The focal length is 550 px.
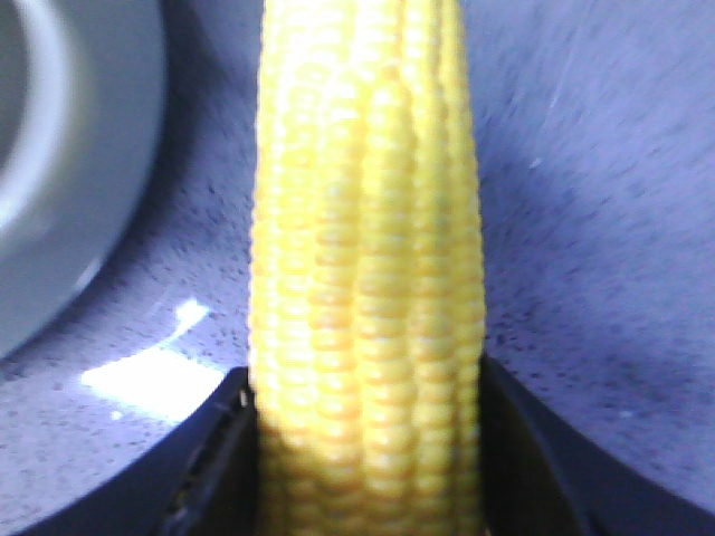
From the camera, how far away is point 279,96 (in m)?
0.095

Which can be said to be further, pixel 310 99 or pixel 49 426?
pixel 49 426

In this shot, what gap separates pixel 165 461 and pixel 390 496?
0.113 ft

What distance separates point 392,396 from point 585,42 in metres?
0.205

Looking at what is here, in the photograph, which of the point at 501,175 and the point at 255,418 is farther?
the point at 501,175

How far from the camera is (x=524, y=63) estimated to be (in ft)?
0.766

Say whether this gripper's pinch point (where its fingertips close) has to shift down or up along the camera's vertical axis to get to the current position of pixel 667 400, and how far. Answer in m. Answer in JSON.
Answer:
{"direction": "down", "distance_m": 0.025}

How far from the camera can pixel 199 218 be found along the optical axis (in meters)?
0.234

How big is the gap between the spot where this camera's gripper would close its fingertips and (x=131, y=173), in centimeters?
13.0

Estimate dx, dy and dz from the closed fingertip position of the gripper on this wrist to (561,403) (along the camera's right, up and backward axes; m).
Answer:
(0.079, -0.027, -0.104)

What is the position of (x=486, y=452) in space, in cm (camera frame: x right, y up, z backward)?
(2.4, -3.6, -10.1)

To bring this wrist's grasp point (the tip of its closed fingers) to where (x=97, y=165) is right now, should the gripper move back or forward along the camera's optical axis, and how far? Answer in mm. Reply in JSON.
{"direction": "forward", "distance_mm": 73}

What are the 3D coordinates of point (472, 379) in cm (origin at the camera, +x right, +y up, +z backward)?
(2.1, -2.2, -9.8)

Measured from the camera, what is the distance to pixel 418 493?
0.288 ft

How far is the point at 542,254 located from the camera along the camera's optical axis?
22.6 cm

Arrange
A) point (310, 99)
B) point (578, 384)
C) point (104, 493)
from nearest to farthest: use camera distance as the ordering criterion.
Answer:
point (104, 493)
point (310, 99)
point (578, 384)

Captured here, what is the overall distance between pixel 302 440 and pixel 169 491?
0.024m

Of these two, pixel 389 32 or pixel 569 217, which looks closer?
pixel 389 32

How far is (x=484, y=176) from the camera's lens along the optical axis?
0.230m

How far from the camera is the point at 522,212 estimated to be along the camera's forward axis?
228mm

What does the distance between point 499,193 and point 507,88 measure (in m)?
0.045

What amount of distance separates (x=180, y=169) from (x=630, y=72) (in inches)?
7.62

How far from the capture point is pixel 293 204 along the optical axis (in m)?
0.092

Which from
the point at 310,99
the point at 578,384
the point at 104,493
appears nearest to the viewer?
the point at 104,493

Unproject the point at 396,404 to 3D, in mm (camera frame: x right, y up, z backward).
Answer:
(7, -24, -88)

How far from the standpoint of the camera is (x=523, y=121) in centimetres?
23.2
